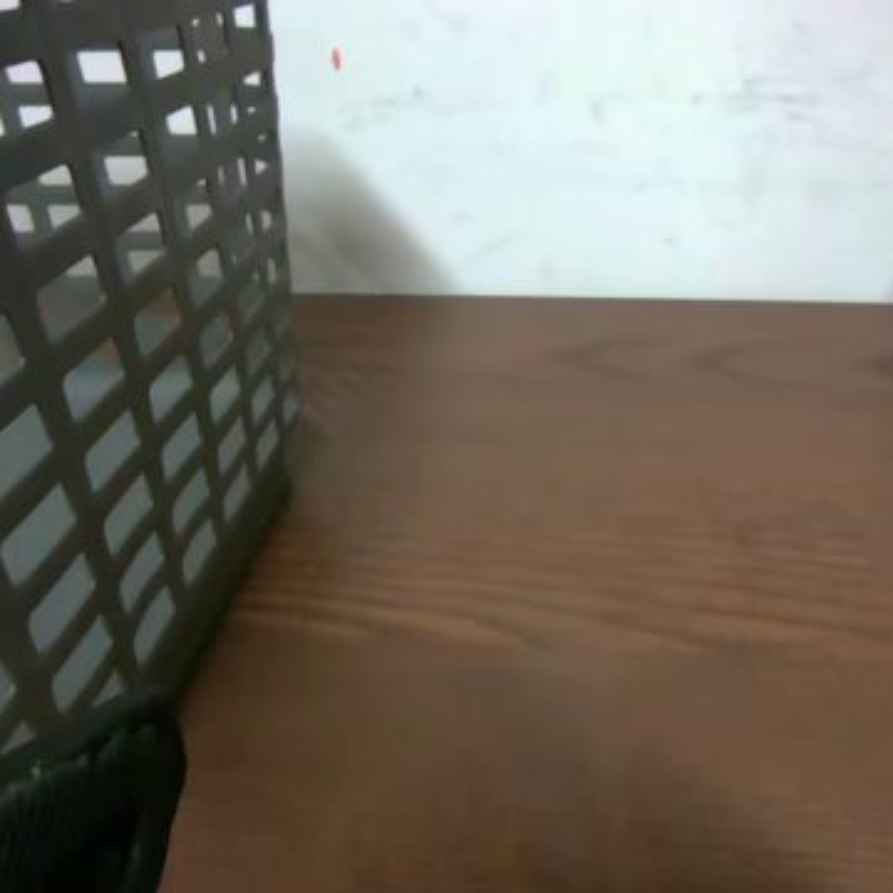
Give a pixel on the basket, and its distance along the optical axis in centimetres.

[8, 373], 18.0 cm

